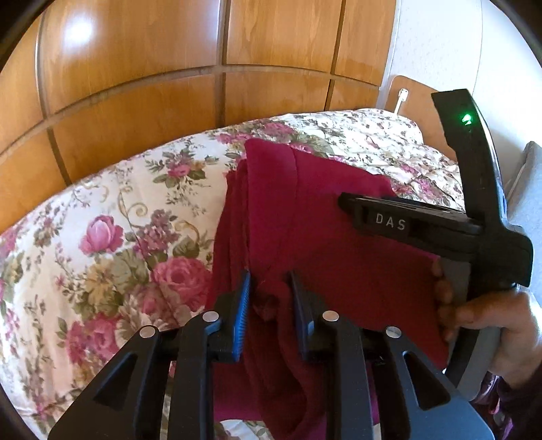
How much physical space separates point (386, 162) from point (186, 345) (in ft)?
1.509

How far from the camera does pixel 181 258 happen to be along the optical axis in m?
0.175

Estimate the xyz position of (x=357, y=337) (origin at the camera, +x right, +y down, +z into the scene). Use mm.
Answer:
(32, 40, 63)

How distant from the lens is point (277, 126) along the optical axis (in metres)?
0.407

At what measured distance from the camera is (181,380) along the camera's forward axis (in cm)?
4.5

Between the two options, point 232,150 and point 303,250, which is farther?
point 232,150

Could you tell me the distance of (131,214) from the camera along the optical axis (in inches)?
7.98

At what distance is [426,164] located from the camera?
0.436 metres

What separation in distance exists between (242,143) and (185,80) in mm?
192

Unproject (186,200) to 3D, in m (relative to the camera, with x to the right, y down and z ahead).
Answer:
(-0.097, -0.030, 0.227)

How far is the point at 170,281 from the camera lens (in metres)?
0.157

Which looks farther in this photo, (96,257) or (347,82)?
(347,82)

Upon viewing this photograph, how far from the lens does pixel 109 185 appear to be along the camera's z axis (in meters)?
0.230

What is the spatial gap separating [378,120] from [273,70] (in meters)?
0.390

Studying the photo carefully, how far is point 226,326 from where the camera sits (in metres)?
0.075

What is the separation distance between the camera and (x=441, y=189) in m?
0.340

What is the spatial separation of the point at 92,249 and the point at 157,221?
0.085m

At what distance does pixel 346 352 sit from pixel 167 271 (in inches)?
6.18

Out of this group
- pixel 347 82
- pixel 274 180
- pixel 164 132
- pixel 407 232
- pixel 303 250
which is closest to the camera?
pixel 407 232

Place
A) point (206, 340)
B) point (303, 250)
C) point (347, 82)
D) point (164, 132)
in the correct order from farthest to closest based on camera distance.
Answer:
point (347, 82), point (164, 132), point (303, 250), point (206, 340)

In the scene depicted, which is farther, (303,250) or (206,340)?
(303,250)

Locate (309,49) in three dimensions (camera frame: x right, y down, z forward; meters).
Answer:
(0.108, -0.488, 0.413)

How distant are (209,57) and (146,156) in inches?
9.66
